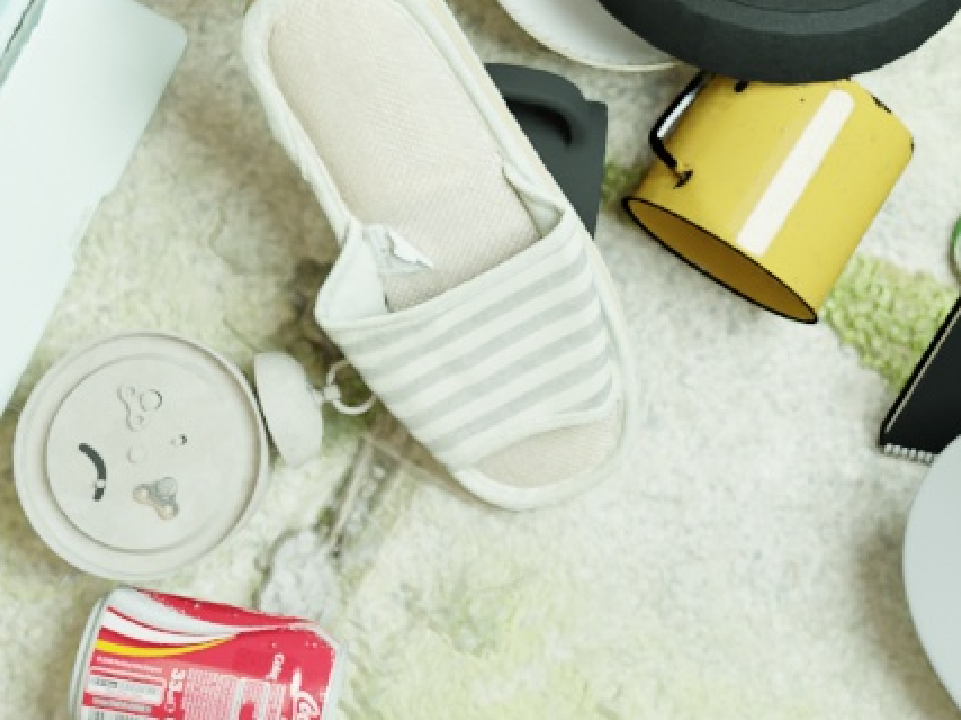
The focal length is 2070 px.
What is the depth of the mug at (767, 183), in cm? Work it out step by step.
Edges: (858, 83), (734, 293)
True span ≈ 10.7 cm
Apparent span = √((858 - 734)² + (293 - 83)²) = 244 px
Depth = focal length · true span / apparent span = 2070 · 10.7 / 244 = 90.8 cm
